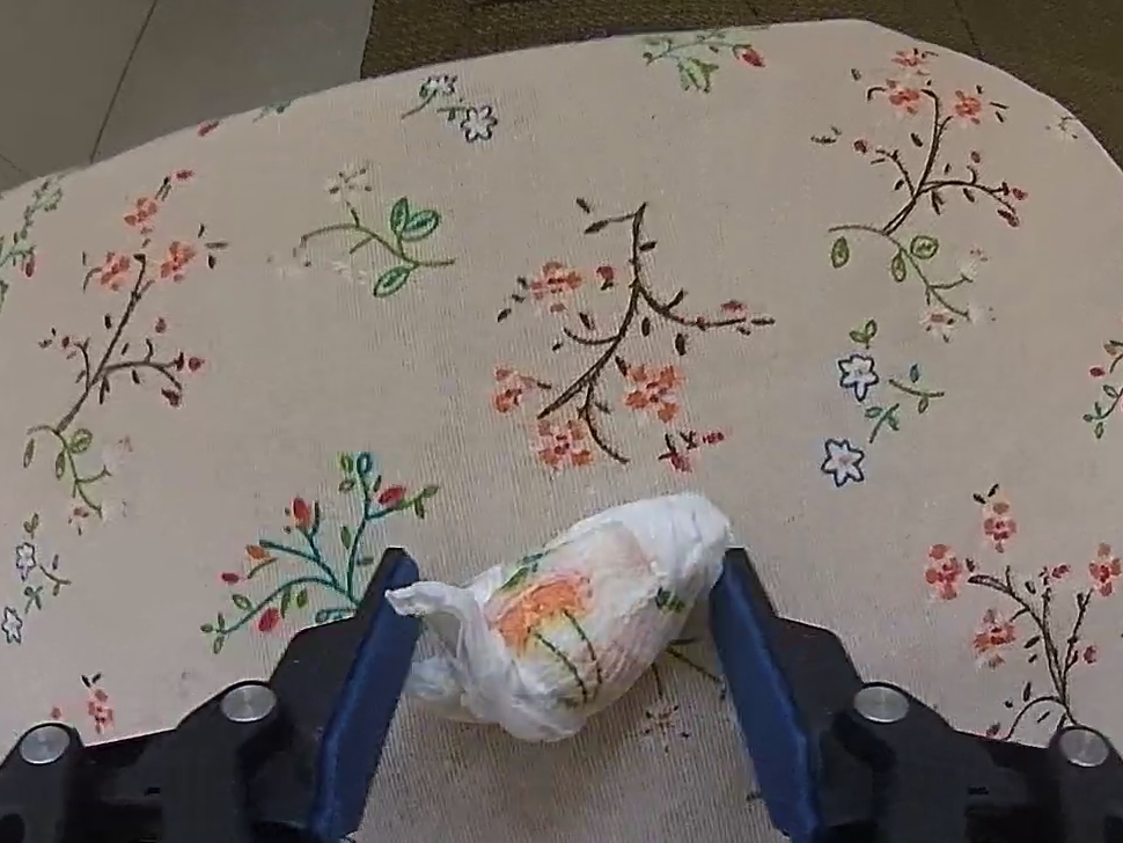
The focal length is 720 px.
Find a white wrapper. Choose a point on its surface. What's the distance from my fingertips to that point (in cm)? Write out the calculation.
Where the fingertips would meet: pixel (565, 580), depth ≈ 13.1 cm
White wrapper: pixel (544, 642), depth ≈ 9.6 cm
Ahead = object depth - fingertip depth = 9.6 - 13.1 = -3.5 cm
Right of the fingertips ≈ -0.3 cm
Down from the fingertips ≈ 0.0 cm
Distance = √(ahead² + right² + down²) = √((-3.5)² + (-0.3)² + 0.0²) = 3.5 cm
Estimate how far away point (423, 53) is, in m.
0.496
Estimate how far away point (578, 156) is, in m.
0.149
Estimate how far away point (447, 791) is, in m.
0.119
